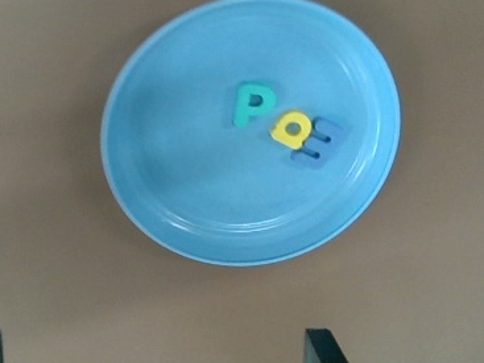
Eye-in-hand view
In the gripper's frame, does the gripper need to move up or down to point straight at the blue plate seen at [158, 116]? Up.
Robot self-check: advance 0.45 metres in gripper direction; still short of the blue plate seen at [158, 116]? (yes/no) No.
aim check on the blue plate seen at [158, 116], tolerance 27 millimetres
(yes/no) No.
